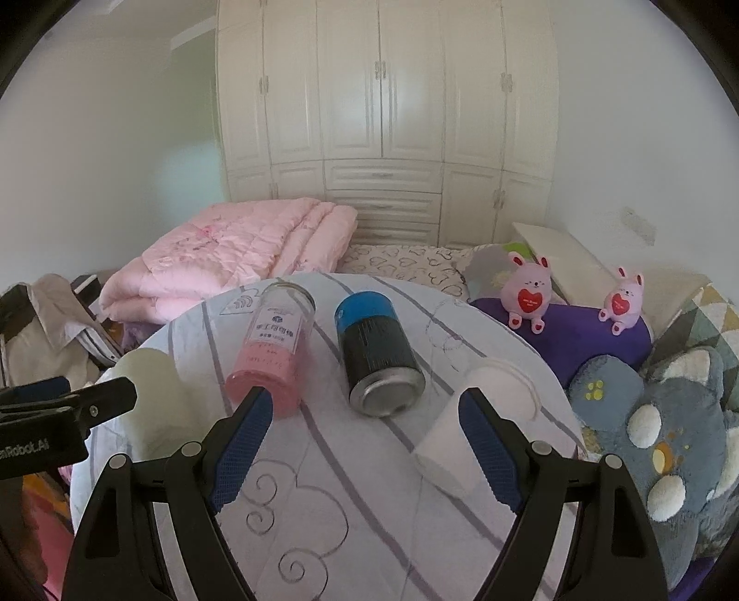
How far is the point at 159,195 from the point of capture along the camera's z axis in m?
2.119

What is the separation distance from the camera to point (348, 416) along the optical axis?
241 mm

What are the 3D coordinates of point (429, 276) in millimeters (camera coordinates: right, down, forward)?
(295, -186, 1256)

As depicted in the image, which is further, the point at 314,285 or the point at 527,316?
the point at 527,316

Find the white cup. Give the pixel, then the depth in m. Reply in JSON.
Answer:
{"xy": [448, 450], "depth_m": 0.162}

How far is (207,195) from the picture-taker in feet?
8.849

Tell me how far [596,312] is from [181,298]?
123.5 centimetres

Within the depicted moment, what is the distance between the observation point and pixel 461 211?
5.662 ft

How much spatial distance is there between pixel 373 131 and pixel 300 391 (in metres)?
1.763

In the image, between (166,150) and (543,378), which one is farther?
(166,150)

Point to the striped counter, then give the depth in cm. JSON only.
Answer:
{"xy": [370, 509], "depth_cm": 17.3}

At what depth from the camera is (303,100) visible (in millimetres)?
1423

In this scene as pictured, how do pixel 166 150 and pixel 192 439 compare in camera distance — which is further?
pixel 166 150

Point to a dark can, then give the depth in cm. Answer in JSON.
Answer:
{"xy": [379, 356], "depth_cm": 22.1}

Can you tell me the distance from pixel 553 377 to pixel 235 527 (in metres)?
0.335

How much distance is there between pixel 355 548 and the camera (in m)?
0.148

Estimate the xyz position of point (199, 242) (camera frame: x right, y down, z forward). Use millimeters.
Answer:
(-685, -310, 1020)

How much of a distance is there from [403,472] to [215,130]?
3763 millimetres

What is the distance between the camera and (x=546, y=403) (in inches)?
9.17

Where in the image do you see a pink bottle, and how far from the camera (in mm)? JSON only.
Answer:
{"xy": [273, 352], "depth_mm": 224}

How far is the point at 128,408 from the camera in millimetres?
105
